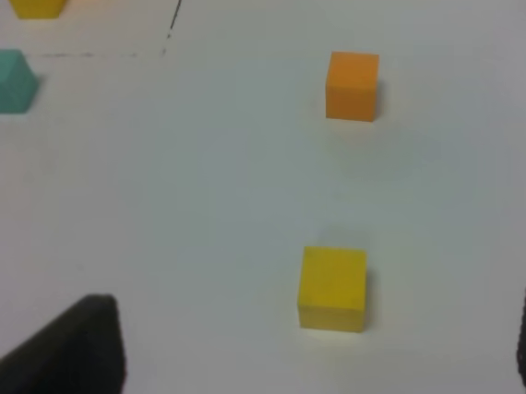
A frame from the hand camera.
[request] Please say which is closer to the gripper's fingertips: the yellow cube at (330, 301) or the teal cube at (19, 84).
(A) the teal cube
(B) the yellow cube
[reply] (B) the yellow cube
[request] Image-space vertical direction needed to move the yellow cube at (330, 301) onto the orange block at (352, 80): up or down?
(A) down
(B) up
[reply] (B) up
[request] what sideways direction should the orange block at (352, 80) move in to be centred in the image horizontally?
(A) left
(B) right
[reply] (A) left
